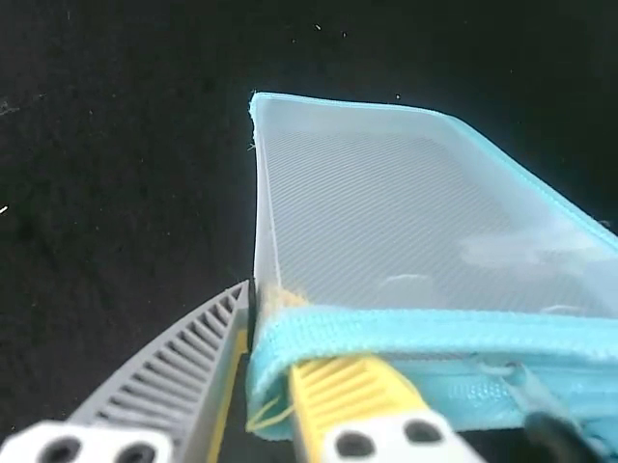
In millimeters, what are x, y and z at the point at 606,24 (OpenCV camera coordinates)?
(212, -148, 307)

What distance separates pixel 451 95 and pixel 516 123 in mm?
49

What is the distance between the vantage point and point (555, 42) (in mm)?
311

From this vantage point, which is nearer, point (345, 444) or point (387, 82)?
point (345, 444)

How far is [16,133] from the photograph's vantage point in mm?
377

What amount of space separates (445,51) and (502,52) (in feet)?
0.130

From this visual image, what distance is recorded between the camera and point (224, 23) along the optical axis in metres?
0.363

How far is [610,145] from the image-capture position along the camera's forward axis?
11.56 inches

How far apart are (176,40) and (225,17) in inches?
1.80

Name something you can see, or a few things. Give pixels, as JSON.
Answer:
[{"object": "pouch", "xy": [386, 222]}]

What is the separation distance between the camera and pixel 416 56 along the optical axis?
329 millimetres

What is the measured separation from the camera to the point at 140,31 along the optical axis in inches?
14.80

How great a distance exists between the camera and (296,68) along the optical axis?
1.130 feet

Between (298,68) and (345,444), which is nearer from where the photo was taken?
(345,444)

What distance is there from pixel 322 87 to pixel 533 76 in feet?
0.497

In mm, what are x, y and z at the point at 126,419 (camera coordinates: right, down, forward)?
(-34, 35, 81)

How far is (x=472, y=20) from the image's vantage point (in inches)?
12.81
